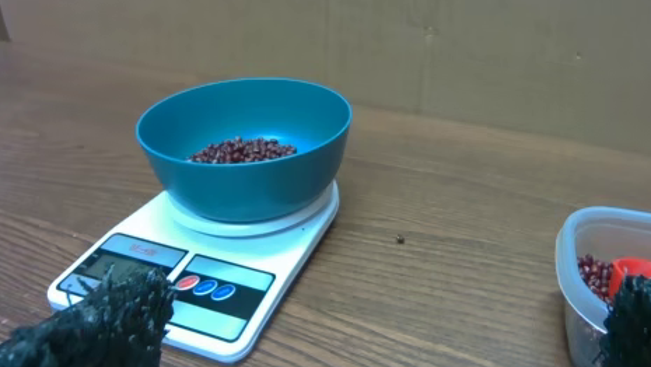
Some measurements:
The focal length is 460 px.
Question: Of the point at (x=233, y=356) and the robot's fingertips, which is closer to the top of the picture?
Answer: the robot's fingertips

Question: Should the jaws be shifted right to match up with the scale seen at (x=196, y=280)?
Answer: no

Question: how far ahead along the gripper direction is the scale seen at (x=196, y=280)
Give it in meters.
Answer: ~0.171 meters

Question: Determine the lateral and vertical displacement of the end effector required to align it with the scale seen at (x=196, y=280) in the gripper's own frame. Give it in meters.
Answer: 0.139 meters to the left, 0.155 meters down

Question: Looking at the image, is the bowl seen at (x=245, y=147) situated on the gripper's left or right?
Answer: left

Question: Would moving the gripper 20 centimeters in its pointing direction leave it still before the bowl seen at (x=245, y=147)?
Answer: yes

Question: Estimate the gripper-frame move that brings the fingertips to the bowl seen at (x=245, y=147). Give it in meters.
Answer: 0.139 meters to the left, 0.117 meters down, 0.303 meters forward

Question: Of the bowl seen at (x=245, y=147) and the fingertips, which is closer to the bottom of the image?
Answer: the fingertips

